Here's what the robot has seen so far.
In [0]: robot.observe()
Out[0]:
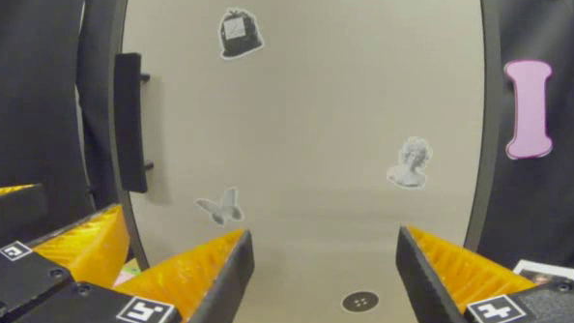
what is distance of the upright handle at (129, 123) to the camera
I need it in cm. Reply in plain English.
Looking through the camera, the upright handle at (129, 123) is about 26.5 cm away.
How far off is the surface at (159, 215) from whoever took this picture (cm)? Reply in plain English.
The surface at (159, 215) lies at roughly 32.4 cm from the camera.
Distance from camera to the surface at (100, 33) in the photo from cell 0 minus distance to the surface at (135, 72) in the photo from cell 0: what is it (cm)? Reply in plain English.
The depth offset of the surface at (100, 33) in the photo from cell 0 relative to the surface at (135, 72) in the photo from cell 0 is 55.6 cm.
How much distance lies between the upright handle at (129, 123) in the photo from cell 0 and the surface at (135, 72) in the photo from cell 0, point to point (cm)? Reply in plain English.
The surface at (135, 72) in the photo from cell 0 lies at a distance from the upright handle at (129, 123) in the photo from cell 0 of about 5.4 cm.
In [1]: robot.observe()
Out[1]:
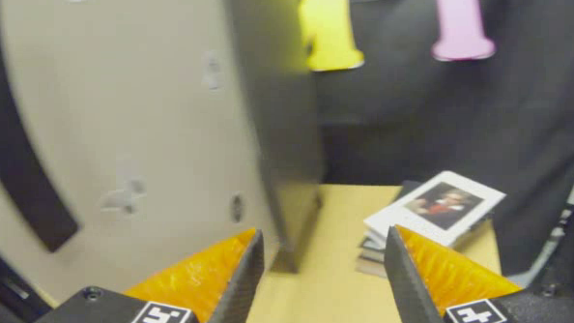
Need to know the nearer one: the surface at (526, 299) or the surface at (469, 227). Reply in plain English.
In the comparison between the surface at (526, 299) and the surface at (469, 227), the closer to the camera is the surface at (526, 299).
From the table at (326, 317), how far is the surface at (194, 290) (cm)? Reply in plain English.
From the table at (326, 317) to the surface at (194, 290) it is 48.0 cm.
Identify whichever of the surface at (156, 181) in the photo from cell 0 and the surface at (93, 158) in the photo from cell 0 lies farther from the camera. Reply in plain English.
From the camera's viewpoint, the farther of the surface at (156, 181) in the photo from cell 0 and the surface at (93, 158) in the photo from cell 0 is the surface at (93, 158) in the photo from cell 0.
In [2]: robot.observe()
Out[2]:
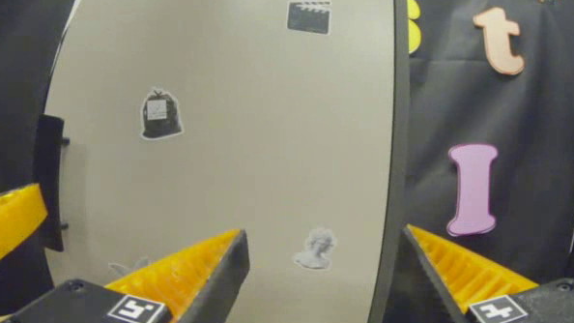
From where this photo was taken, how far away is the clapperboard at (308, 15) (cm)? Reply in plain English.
The camera is separated from the clapperboard at (308, 15) by 29.6 cm.
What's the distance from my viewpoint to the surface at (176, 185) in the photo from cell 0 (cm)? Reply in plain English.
The surface at (176, 185) in the photo from cell 0 has a depth from the camera of 31.0 cm.
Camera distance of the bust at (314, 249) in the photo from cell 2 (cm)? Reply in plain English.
Along the camera's viewing axis, the bust at (314, 249) in the photo from cell 2 is 29.2 cm out.
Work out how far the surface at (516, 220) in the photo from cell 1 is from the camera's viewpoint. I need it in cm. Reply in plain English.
The surface at (516, 220) in the photo from cell 1 is at a depth of 83.6 cm.
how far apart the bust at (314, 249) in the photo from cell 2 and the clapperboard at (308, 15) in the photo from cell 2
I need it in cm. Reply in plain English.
The straight-line distance between the bust at (314, 249) in the photo from cell 2 and the clapperboard at (308, 15) in the photo from cell 2 is 27.2 cm.
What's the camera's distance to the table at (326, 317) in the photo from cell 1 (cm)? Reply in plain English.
Relative to the camera, the table at (326, 317) in the photo from cell 1 sits at a depth of 49.0 cm.
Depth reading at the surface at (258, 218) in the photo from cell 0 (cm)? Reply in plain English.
Along the camera's viewing axis, the surface at (258, 218) in the photo from cell 0 is 30.1 cm out.
